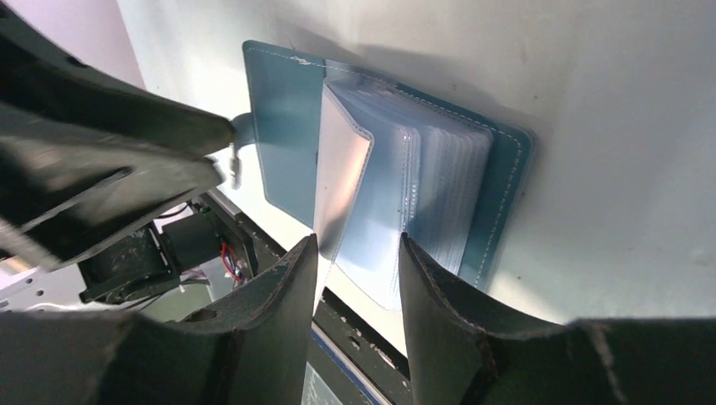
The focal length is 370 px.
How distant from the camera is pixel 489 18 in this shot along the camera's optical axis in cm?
10.7

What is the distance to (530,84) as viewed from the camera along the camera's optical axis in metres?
0.10

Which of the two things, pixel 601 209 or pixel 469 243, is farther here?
pixel 469 243

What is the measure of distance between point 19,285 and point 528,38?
1.527 ft

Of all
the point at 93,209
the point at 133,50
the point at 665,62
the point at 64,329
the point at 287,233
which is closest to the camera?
the point at 64,329

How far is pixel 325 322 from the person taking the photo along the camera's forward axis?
30.5 cm

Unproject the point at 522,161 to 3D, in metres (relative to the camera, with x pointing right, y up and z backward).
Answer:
(0.050, 0.013, -0.113)

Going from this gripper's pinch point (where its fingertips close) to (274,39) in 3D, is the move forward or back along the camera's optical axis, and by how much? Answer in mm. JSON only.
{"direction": "forward", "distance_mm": 58}

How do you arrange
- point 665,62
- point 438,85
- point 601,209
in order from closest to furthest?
1. point 665,62
2. point 601,209
3. point 438,85

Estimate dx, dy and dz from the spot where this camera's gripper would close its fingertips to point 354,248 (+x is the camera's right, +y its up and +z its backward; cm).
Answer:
(-0.1, -0.3, -1.0)

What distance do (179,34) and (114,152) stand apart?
0.26m

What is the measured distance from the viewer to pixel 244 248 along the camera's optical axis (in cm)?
39.8

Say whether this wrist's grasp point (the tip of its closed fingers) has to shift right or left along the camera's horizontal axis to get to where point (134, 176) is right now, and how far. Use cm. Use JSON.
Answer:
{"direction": "left", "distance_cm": 9.5}

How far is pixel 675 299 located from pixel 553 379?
3.35 inches

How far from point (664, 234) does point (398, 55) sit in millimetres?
102

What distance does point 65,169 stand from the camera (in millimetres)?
146

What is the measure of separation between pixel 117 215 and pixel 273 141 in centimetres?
9.0

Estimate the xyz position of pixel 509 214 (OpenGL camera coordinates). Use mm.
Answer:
(51, -4, -124)

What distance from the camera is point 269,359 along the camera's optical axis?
6.8 cm

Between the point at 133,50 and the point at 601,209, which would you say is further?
the point at 133,50

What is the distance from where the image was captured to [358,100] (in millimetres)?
135

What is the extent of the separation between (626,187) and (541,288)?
0.154 feet

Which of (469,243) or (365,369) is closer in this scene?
(469,243)

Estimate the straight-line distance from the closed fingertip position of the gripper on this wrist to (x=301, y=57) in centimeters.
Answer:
10.1

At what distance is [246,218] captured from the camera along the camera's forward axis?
0.40m

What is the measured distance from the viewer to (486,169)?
0.12m

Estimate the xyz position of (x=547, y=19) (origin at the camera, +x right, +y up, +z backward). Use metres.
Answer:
(0.049, 0.048, -0.095)
